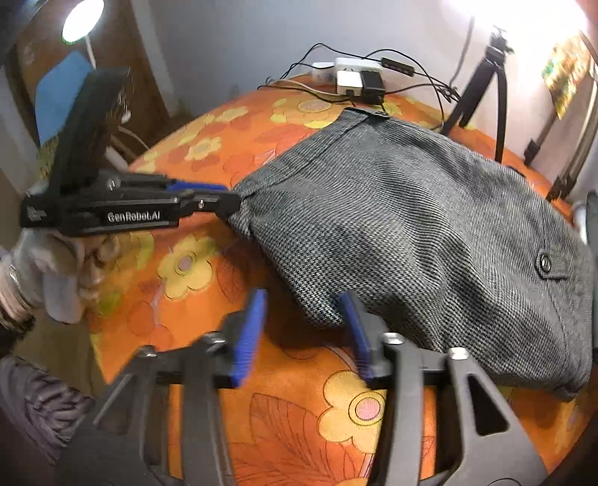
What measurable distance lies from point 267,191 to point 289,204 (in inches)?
1.20

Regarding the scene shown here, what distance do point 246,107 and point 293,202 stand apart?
328 mm

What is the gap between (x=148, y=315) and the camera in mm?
173

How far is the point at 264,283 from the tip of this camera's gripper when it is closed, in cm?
6.4

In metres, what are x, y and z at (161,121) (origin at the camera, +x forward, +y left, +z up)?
(1.181, 0.920, 0.773)

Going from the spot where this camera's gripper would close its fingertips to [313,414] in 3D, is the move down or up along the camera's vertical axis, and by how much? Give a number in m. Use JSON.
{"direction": "down", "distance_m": 0.086}

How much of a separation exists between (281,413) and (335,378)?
1.83 inches

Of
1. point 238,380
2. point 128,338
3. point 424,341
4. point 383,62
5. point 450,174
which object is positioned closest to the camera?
point 238,380

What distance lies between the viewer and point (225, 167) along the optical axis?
28.1cm

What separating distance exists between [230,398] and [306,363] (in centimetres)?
6.4

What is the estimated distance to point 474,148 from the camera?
269mm

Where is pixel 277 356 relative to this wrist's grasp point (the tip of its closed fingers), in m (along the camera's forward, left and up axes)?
(0.023, 0.018, -0.050)

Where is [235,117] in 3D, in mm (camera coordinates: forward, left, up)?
(375, 120, 224)

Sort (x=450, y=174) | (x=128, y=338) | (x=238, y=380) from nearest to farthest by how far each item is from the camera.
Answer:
(x=238, y=380) → (x=128, y=338) → (x=450, y=174)

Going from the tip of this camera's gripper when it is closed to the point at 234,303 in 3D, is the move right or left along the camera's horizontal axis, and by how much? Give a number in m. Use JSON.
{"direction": "left", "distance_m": 0.055}

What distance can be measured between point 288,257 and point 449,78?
16.71 inches

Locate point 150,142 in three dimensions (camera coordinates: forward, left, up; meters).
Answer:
(1.151, 0.957, 0.605)

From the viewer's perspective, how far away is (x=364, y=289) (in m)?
0.135

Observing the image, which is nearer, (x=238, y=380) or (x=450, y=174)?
(x=238, y=380)

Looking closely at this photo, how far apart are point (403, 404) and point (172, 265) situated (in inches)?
8.72

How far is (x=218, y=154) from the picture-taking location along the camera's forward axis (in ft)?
0.993

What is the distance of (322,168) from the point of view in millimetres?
235

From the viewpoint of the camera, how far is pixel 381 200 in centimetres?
20.0

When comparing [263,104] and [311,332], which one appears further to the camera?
[263,104]

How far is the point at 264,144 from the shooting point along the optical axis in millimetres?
302

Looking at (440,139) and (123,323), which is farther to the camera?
(440,139)

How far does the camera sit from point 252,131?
0.331 m
